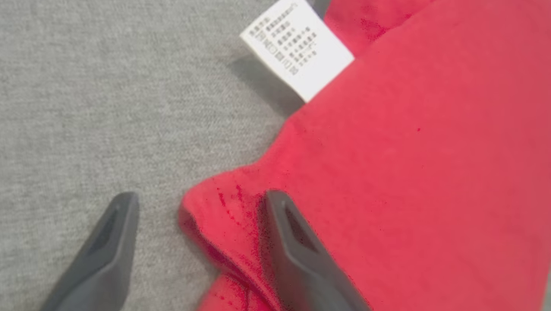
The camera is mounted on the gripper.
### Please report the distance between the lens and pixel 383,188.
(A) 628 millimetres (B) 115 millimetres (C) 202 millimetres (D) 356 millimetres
B

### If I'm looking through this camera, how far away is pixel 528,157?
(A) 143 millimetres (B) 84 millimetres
A

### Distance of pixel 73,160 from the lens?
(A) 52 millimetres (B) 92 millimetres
B

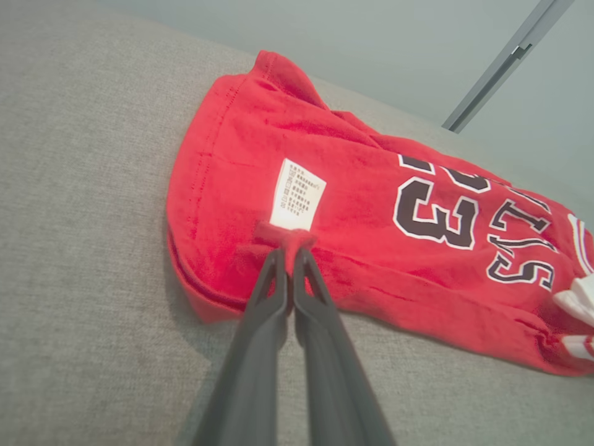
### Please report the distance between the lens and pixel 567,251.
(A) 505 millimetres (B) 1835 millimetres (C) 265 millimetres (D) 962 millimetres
C

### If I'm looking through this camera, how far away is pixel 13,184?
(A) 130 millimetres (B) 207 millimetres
A

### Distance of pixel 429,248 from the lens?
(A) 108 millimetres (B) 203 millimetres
B

